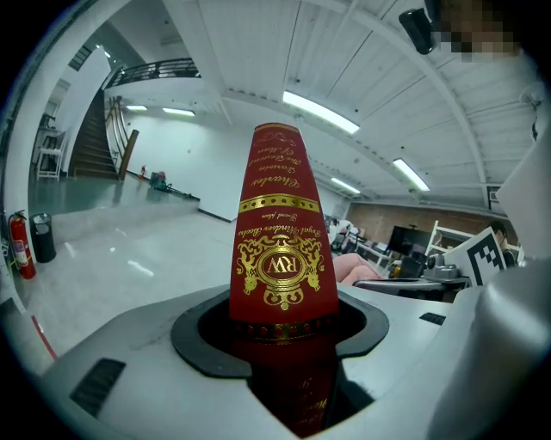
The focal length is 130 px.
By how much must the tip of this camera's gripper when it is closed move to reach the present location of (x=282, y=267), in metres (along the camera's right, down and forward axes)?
(-0.006, -0.027, -0.041)

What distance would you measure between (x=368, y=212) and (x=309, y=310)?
18.719ft

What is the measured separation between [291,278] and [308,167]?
8.5cm

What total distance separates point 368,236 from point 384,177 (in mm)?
2226

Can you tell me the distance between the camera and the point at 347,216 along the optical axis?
5419 millimetres

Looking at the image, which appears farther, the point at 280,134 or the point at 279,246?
the point at 280,134

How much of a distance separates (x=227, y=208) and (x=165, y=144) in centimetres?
263.3

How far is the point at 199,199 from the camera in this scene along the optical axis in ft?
10.236

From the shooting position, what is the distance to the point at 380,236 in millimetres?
3739

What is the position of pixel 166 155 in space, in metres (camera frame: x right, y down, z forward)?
(-3.097, -1.781, 2.722)

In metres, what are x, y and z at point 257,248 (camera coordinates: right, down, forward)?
(-0.012, 0.017, 0.074)

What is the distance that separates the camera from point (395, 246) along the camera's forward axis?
2.869 meters

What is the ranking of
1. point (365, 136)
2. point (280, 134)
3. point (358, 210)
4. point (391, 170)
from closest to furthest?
1. point (280, 134)
2. point (365, 136)
3. point (391, 170)
4. point (358, 210)

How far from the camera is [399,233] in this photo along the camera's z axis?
2.860 m

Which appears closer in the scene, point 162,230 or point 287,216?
point 287,216

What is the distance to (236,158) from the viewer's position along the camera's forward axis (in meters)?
3.160

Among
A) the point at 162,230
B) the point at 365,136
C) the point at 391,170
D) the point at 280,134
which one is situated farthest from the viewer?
the point at 391,170

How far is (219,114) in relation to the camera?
282.2 centimetres

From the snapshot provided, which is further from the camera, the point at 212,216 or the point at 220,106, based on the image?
the point at 212,216

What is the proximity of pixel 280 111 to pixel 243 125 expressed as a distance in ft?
4.841

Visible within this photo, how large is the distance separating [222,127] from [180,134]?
48.56 inches

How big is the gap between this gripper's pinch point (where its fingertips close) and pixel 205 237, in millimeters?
2346

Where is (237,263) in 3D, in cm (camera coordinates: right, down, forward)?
(-2.5, 2.7, 7.5)

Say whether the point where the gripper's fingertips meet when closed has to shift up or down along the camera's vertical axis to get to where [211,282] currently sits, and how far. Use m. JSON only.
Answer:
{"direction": "down", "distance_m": 0.590}

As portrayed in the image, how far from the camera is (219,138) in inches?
117.57

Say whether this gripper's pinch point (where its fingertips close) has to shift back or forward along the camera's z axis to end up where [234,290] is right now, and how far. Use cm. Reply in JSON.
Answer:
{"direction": "back", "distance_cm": 3.9}

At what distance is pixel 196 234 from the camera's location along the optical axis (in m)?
2.029
